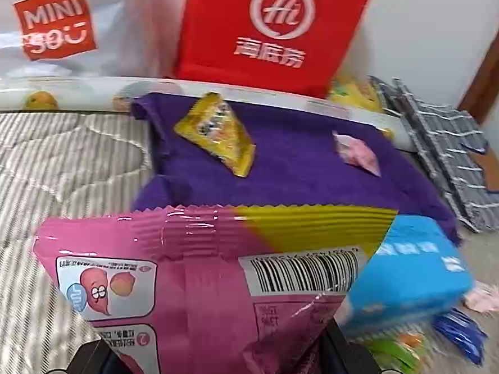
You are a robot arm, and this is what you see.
Operator: Suppose a depth sensor's output is colored so far things are bright and near things are dark. Which of the yellow snack packet at pixel (x=212, y=126) or the blue package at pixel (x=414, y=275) shows up darker?
Options: the yellow snack packet | the blue package
Robot: the blue package
Operator: Turning the photo upside down by spinning it 180 degrees, on which side would the blue package appear, right or left?
Options: left | right
Robot: left
Operator: To keep a tool well away from the yellow snack packet at pixel (x=212, y=126), on which side of the blue package should it wait, right or left in the image?
Options: left | right
Robot: right
Operator: If the yellow snack packet at pixel (x=212, y=126) were put where the blue package is and the blue package where the yellow snack packet at pixel (x=212, y=126) is, would the blue package be moving toward the camera?
Options: yes | no
Robot: no
Operator: Which of the yellow snack packet at pixel (x=212, y=126) or the blue package survives longer if the picture is cropped upward from its bottom?
Options: the yellow snack packet | the blue package
Robot: the yellow snack packet
Operator: After a quarter turn clockwise of the image, which of the yellow snack packet at pixel (x=212, y=126) or the blue package lies closer to the right edge?
Options: the yellow snack packet | the blue package
Robot: the yellow snack packet
